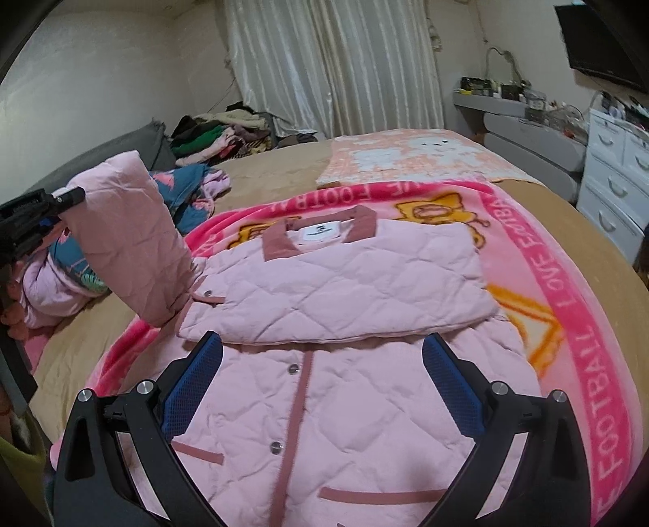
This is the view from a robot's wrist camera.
### The surface at [502, 160] or the surface at [488, 110], which one's closer?
The surface at [502, 160].

### The surface at [349, 219] or the surface at [412, 152], which one's closer?
The surface at [349, 219].

### The surface at [261, 275] or the surface at [472, 290], which one's closer?
The surface at [472, 290].

### Depth of the surface at [231, 330] from the viewer? Roughly is fine.
Approx. 0.30 m.

### What is the true 3D distance from the surface at [231, 330] to the surface at [261, 275]? Roughly is fine.
Approx. 0.11 m.

### How long would a straight line from the surface at [488, 110] to the surface at [412, 152] be? Roughly is fine.
Approx. 1.43 m.

